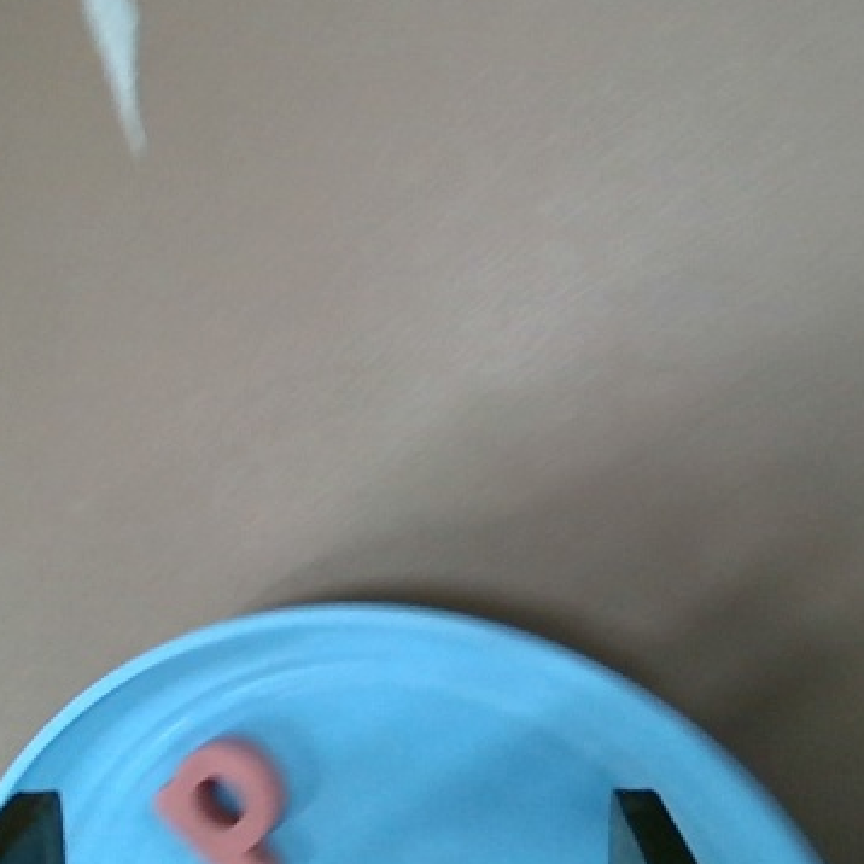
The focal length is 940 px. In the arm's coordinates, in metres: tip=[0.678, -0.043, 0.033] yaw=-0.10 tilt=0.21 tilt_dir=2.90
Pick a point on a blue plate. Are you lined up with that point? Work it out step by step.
Blue plate: pixel (452, 749)
Going straight down, the gripper lands at: (382, 742)
Error right in the image ≈ 0.015 m
Error up in the image ≈ 0.000 m
Image right, in the arm's axes = (cos(yaw), sin(yaw)) = (cos(-0.10), sin(-0.10)) = (0.995, -0.100)
Image up, in the arm's axes = (-sin(yaw), cos(yaw)) = (0.100, 0.995)
Move = error right × image right + error up × image up = 0.015 × (0.995, -0.100) + 0.000 × (0.100, 0.995) = (0.015, -0.002) m
Goal = tip + move = (0.678, -0.043) + (0.015, -0.002) = (0.693, -0.045) m
Distance to move = √(0.015² + (-0.002)²) = 0.015 m
Lined up (within 0.02 m)? 0.015 < 0.02, so yes
